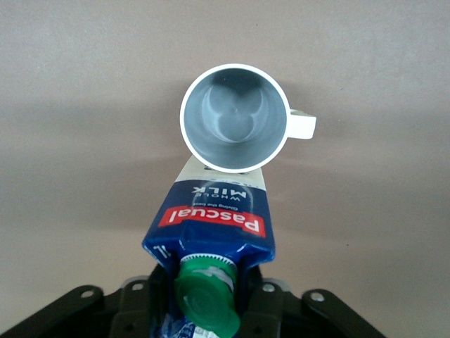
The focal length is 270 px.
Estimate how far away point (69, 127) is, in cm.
30.6
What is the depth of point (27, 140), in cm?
31.3
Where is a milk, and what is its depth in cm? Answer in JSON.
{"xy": [215, 218], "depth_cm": 14.6}
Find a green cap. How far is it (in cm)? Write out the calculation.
Pixel: (208, 303)
Edge pixels: (176, 299), (233, 295)
Size in the image = √((233 - 176)² + (299 - 295)²) = 57 px
Actual size ≈ 2.8 cm
Depth = focal length × actual size / size in the image = 270 × 2.8 / 57 = 13.3 cm
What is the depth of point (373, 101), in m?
0.284
